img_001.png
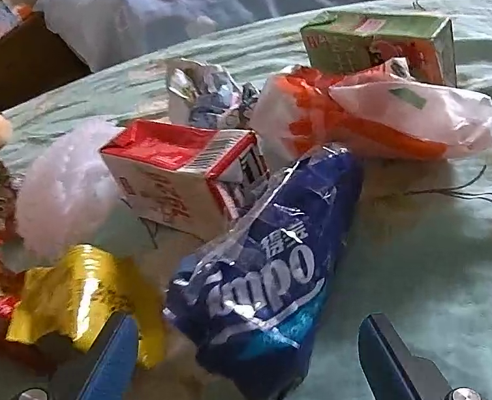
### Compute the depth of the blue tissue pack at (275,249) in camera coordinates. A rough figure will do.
129 mm.

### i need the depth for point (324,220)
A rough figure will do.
139 mm.

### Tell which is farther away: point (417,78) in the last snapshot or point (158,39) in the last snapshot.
Point (158,39) in the last snapshot.

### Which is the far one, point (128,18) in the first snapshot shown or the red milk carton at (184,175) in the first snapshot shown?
Point (128,18) in the first snapshot shown.

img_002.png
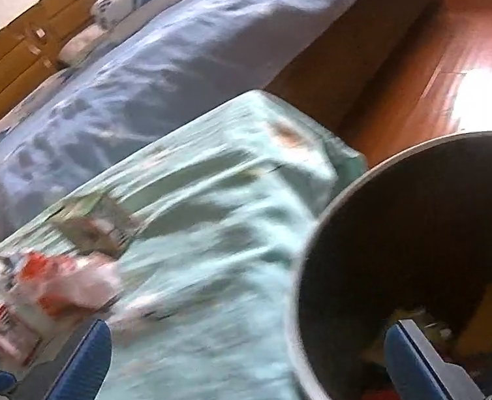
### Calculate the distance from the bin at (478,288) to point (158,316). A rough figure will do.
245 mm.

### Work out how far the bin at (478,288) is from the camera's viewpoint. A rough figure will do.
280 mm.

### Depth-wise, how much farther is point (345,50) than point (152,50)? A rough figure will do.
322 mm.

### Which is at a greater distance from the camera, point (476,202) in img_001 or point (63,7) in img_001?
Point (63,7) in img_001.

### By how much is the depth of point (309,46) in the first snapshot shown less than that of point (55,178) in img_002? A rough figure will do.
394 mm.

